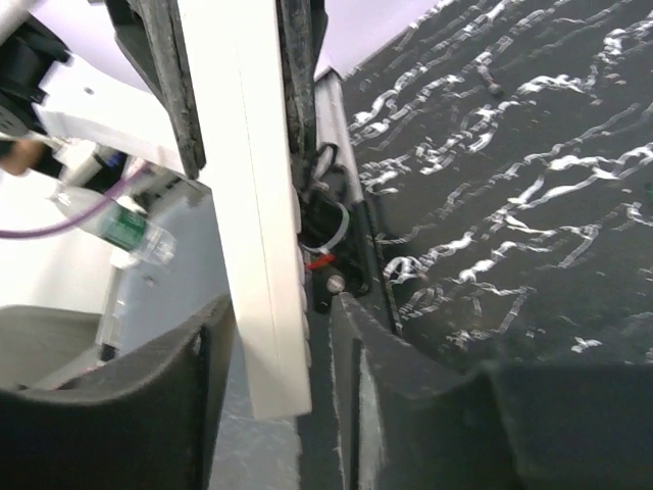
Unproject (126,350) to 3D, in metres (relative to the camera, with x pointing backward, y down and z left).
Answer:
(-0.710, 0.174, 0.332)

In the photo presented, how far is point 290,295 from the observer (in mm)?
118

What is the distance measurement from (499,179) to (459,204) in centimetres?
4.2

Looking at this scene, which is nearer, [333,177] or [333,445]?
[333,445]

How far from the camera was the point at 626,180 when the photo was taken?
0.348 meters

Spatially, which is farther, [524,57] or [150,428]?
[524,57]

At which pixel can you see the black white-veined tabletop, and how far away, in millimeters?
(533,123), 428 millimeters

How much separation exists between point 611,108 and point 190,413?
42.8 cm

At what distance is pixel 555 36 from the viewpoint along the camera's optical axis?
0.462 m

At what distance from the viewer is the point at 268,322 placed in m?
0.120

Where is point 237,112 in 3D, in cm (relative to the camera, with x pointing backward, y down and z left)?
(-9.4, -2.8, 1.9)

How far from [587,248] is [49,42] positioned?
1.537 ft

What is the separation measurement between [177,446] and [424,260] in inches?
14.60

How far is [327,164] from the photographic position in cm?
57.0

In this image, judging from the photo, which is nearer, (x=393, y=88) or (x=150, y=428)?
(x=150, y=428)

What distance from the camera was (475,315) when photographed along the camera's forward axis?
1.214 ft

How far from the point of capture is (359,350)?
0.303 feet

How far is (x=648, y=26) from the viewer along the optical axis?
0.403m
